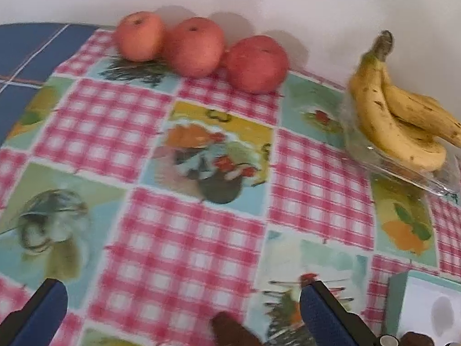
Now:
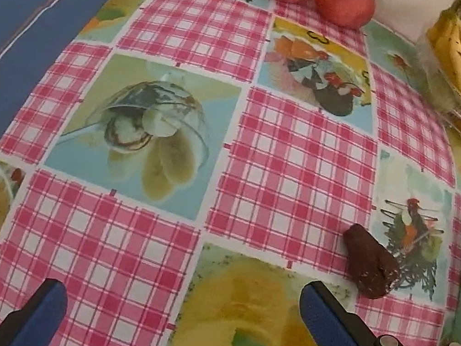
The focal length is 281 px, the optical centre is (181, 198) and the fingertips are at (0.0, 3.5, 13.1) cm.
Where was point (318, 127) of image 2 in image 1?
[196, 219]
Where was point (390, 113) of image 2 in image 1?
[289, 186]
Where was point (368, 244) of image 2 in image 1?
[229, 331]
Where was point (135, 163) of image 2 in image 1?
[40, 262]
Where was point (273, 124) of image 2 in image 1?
[151, 222]
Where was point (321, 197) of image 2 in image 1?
[193, 287]
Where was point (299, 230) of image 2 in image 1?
[168, 318]
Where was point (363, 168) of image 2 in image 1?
[244, 253]
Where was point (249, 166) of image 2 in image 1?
[126, 264]
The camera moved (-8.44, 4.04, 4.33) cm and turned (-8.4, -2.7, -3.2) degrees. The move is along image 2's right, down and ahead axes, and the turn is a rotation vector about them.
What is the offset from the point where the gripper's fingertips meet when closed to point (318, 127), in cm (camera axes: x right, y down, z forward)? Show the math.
In image 1: (196, 219)
Lens distortion: too large to triangulate
Estimated depth: about 20.0 cm
Right of the camera: about 10.9 cm
Down from the camera: about -5.7 cm
Offset = (right, down, depth) - fingertips = (10.9, -5.7, 20.0) - (0.0, 3.5, 13.1) = (10.9, -9.2, 6.9) cm
Would the fingertips close on that exact spot? no
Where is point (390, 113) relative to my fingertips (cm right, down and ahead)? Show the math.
In image 1: (289, 186)
Lens distortion: too large to triangulate
Estimated depth: about 21.1 cm
Right of the camera: about 20.6 cm
Down from the camera: about -8.5 cm
Offset = (right, down, depth) - fingertips = (20.6, -8.5, 21.1) - (0.0, 3.5, 13.1) = (20.6, -12.0, 8.0) cm
Would the fingertips close on that exact spot? no
